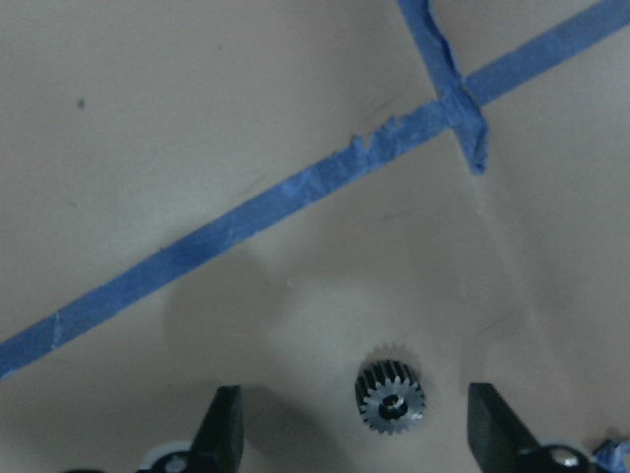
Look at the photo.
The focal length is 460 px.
**Question:** checking depth order, the spot at <301, 367> or the spot at <469, 31> nearer the camera? Tell me briefly.
**Answer:** The nearer one is the spot at <469, 31>.

**Question:** checking depth order, the spot at <598, 448> or the spot at <370, 248> nearer the camera? Tell me briefly.
**Answer:** The nearer one is the spot at <370, 248>.

**Question:** Distance of the spot at <427, 192> from the lens? In m, please. Tell me briefly.
**Answer:** Roughly 0.140 m from the viewpoint.

